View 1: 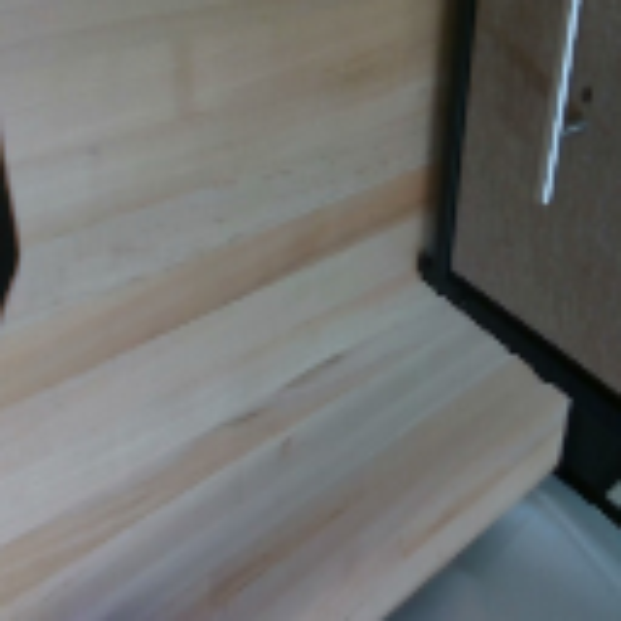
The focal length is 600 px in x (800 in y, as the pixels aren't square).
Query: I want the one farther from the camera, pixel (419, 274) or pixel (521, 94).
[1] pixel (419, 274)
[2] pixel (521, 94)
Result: 1
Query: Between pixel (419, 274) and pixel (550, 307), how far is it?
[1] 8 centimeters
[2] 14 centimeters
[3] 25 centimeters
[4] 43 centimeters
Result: 2
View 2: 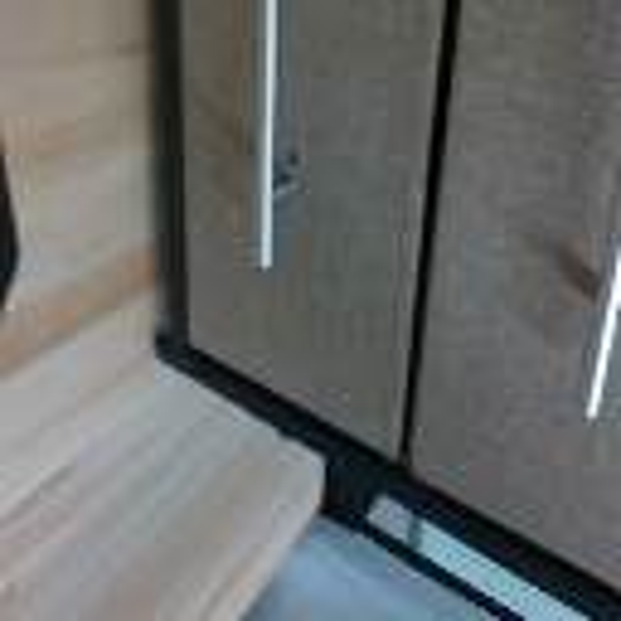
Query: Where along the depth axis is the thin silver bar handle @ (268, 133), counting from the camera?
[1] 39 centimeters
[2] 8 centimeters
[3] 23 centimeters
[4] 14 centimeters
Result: 1
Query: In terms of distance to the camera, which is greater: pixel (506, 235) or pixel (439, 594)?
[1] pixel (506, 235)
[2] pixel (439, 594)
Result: 2
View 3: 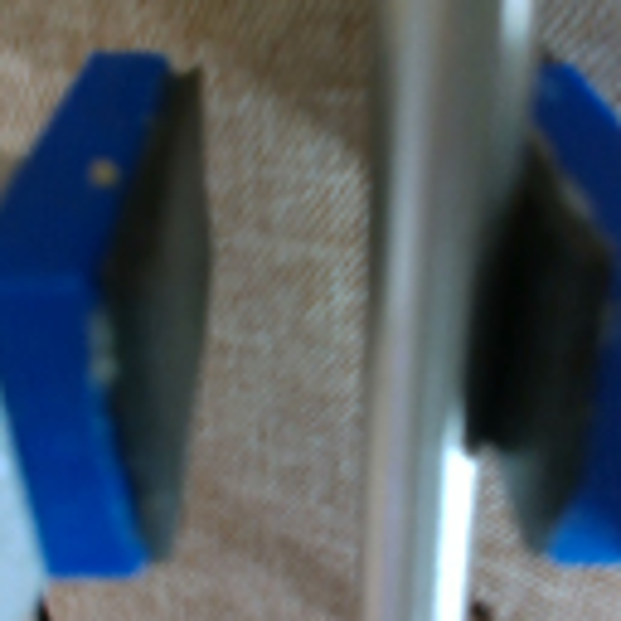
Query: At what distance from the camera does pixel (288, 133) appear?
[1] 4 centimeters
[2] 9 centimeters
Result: 2
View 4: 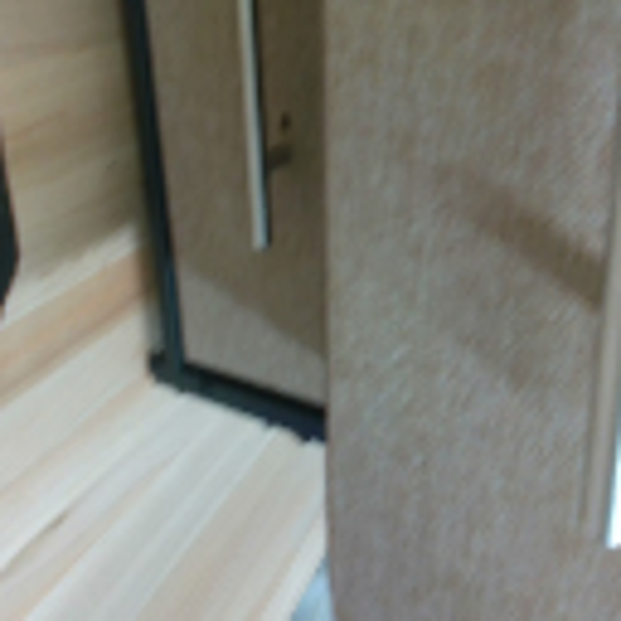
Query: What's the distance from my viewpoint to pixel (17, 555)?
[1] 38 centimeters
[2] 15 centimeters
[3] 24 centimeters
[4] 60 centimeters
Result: 1
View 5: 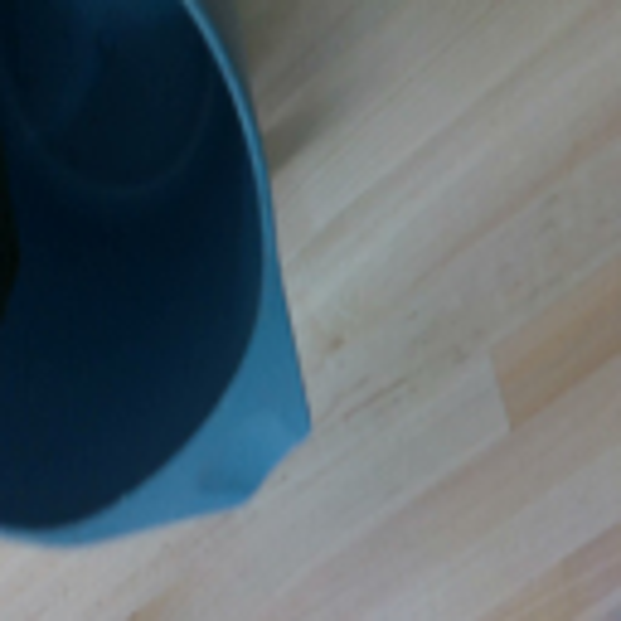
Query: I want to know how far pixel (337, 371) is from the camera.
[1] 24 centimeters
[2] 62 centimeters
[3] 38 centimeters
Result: 1
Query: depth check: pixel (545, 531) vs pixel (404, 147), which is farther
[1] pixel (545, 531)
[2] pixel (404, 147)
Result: 1
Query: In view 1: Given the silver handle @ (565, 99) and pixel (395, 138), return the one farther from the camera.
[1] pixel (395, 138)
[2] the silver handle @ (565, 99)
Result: 1
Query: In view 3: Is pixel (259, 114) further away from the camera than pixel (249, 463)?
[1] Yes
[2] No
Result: 2
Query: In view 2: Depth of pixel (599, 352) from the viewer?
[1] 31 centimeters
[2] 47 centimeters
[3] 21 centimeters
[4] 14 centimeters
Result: 1
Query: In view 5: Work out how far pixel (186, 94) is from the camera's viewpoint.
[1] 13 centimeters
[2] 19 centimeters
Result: 2
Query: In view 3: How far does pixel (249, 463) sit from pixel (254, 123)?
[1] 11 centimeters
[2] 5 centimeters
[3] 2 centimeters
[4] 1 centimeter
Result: 2
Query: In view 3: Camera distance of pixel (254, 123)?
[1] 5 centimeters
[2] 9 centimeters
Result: 2
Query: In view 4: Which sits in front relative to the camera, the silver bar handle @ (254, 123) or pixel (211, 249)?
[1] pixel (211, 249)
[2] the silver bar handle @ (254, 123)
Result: 2
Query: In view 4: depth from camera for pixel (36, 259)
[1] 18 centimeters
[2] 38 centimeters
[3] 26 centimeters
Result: 2
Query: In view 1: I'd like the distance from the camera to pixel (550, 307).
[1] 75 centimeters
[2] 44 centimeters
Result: 2
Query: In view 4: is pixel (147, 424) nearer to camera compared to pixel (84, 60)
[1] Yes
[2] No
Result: 2
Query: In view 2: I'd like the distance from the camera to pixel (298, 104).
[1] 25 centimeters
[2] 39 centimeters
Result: 2
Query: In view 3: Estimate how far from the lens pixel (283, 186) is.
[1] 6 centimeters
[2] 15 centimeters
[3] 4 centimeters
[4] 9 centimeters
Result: 4
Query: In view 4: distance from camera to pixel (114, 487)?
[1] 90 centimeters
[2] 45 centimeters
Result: 2
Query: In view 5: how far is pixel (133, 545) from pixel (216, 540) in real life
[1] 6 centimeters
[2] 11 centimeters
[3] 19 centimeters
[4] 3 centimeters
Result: 4
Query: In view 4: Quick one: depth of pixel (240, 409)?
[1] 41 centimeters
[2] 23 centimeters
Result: 1
